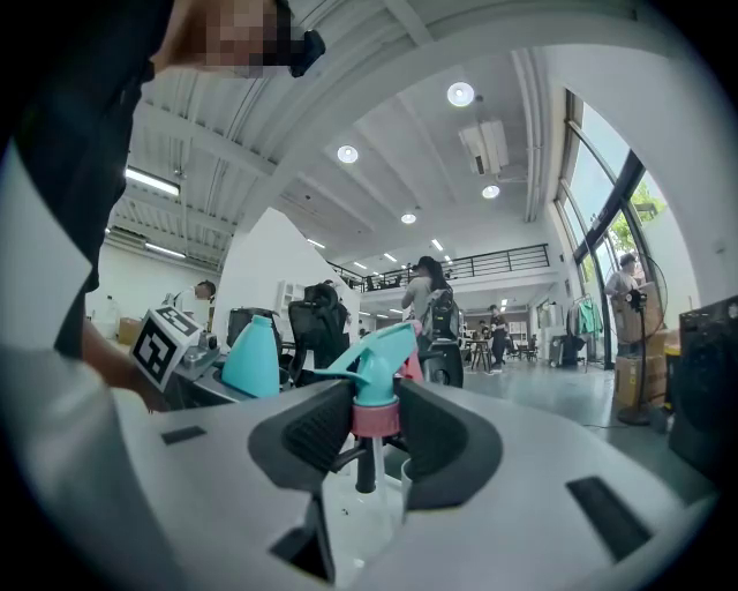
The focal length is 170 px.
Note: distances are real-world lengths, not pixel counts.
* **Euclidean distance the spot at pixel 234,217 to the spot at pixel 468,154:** 18.1 feet
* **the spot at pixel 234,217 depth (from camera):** 8.3 feet
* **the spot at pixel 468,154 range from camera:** 11.3 feet
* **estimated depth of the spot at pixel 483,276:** 16.8 feet
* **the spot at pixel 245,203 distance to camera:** 7.2 feet
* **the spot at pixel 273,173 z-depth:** 5.1 feet
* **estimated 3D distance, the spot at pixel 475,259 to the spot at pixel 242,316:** 21.5 feet
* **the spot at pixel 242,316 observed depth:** 7.1 feet
